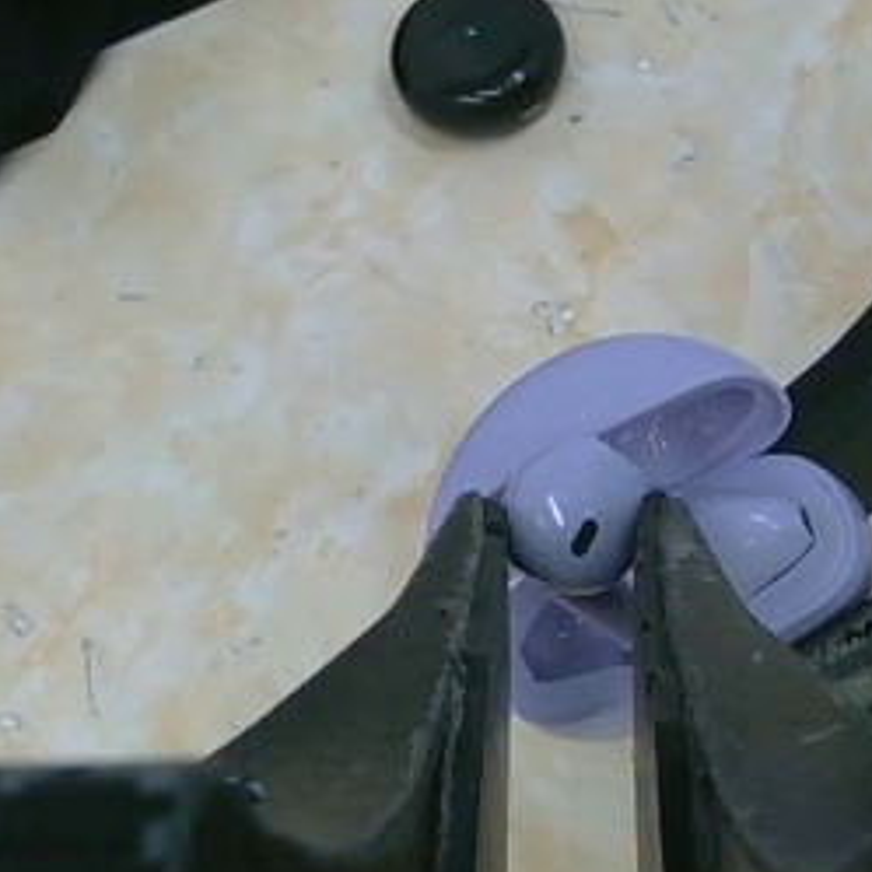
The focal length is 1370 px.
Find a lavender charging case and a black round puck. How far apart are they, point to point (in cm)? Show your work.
Lavender charging case: at (674, 400), depth ≈ 15.4 cm
Black round puck: at (478, 50), depth ≈ 37.1 cm
Gap in the image plane ≈ 9.6 cm
Depth gap = 37.1 − 15.4 = 21.7 cm
Straight-line distance = √(gap in the image plane² + depth gap²) = √(9.6² + 21.7²) = 23.7 cm
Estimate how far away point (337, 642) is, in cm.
32.5
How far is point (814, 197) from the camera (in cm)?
36.4
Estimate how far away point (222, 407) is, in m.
0.356
